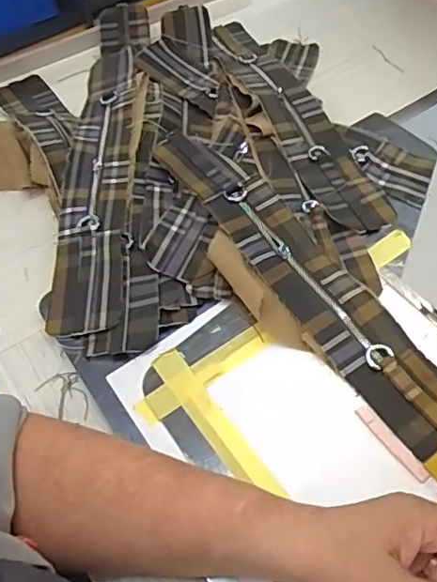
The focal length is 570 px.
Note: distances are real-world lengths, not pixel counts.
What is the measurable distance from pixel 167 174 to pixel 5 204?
0.176m

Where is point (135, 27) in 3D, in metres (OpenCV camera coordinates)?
(-0.111, -0.355, 0.752)

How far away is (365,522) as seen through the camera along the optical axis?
0.337 meters

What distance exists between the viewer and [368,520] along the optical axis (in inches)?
13.26

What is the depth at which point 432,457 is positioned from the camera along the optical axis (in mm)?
421

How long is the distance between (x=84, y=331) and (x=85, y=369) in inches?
1.33

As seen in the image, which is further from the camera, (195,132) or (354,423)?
(195,132)

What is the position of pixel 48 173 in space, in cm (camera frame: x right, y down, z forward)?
(-17.8, -12.4, 59.2)

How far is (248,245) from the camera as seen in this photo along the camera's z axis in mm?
543

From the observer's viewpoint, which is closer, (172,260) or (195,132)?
(172,260)

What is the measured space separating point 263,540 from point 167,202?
0.344 meters

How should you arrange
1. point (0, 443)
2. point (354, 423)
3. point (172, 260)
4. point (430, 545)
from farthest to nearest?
1. point (172, 260)
2. point (354, 423)
3. point (0, 443)
4. point (430, 545)

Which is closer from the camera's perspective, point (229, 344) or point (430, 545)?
point (430, 545)

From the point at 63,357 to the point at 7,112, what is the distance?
352 mm

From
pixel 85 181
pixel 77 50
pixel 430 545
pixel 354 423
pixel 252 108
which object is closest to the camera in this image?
pixel 430 545

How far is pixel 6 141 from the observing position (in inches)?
24.42

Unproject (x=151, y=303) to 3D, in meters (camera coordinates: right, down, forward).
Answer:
(-0.059, 0.011, 0.505)

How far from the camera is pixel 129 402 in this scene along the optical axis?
46.5 cm

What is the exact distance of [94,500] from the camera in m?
0.363

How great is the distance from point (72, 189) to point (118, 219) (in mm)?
65

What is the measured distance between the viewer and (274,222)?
1.823 feet

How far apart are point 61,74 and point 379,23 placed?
45.5 centimetres

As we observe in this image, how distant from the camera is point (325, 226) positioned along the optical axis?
1.826 feet
